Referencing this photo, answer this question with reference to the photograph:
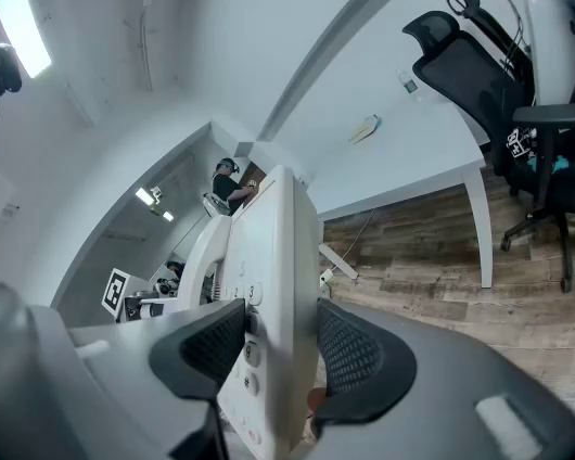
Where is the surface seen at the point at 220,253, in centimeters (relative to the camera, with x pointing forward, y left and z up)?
(16.5, 7.0, -2.5)

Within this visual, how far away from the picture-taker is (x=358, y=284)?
48.05 inches

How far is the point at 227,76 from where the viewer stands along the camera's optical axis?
1.357 m

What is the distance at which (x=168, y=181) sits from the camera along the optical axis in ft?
11.310

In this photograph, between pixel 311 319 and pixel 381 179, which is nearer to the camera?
pixel 311 319

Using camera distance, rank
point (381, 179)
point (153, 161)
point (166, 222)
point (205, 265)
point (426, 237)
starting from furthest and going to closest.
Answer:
1. point (166, 222)
2. point (153, 161)
3. point (426, 237)
4. point (381, 179)
5. point (205, 265)

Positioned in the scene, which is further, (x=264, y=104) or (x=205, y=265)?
(x=264, y=104)

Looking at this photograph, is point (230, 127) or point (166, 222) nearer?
point (230, 127)

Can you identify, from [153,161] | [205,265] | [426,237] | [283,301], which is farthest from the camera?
[153,161]

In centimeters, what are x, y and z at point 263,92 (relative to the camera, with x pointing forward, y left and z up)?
(136.9, 24.3, 141.2)

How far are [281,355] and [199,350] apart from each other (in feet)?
0.162

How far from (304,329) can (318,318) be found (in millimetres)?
12

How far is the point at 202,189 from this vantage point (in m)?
5.250

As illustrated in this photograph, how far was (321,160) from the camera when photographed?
1849 millimetres

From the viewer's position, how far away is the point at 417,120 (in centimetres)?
53.8

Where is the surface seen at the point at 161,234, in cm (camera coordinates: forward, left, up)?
(558.4, 504.7, -24.4)

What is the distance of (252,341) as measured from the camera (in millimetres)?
103

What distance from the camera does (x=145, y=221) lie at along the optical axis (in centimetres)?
473.2

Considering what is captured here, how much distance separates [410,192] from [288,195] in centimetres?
48.7

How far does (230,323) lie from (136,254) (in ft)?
25.910

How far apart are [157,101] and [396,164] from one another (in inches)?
112.21

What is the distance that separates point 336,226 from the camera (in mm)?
2056

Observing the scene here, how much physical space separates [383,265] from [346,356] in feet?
4.269
